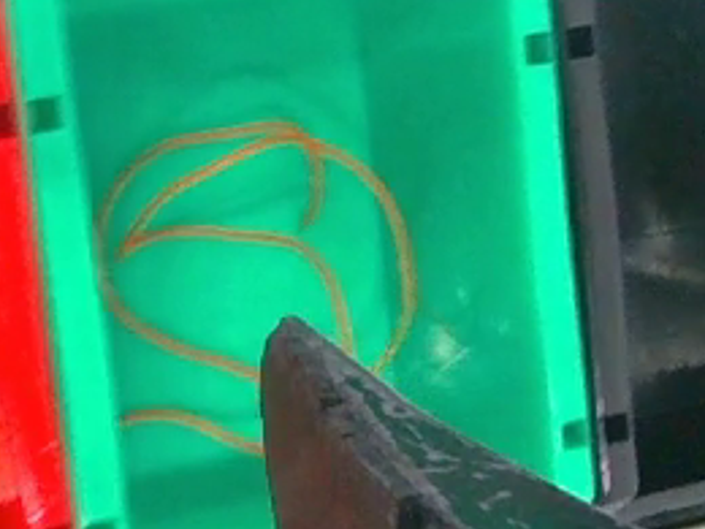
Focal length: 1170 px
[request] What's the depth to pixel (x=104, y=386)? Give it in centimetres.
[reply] Looks like 23.9 centimetres.
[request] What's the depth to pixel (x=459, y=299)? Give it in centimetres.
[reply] Looks like 30.9 centimetres.
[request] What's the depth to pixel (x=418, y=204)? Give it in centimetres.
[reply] Looks like 32.0 centimetres.
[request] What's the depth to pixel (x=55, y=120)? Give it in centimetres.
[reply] Looks like 22.8 centimetres.
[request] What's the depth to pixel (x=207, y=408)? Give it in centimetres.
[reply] Looks like 33.1 centimetres.
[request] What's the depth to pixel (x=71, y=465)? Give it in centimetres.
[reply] Looks like 23.9 centimetres.
